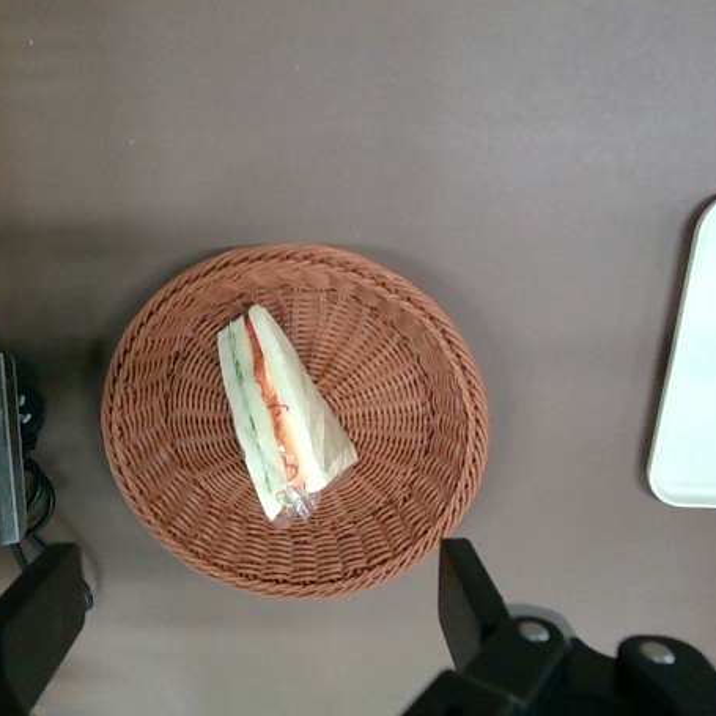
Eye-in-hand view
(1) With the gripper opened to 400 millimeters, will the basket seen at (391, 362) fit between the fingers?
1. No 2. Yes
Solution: 2. Yes
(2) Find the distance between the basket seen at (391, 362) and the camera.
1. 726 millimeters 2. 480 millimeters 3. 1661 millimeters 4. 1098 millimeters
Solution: 2. 480 millimeters
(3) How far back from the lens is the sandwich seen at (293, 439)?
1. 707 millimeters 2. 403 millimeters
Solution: 2. 403 millimeters
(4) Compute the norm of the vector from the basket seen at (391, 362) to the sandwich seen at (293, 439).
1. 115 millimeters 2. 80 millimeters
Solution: 1. 115 millimeters
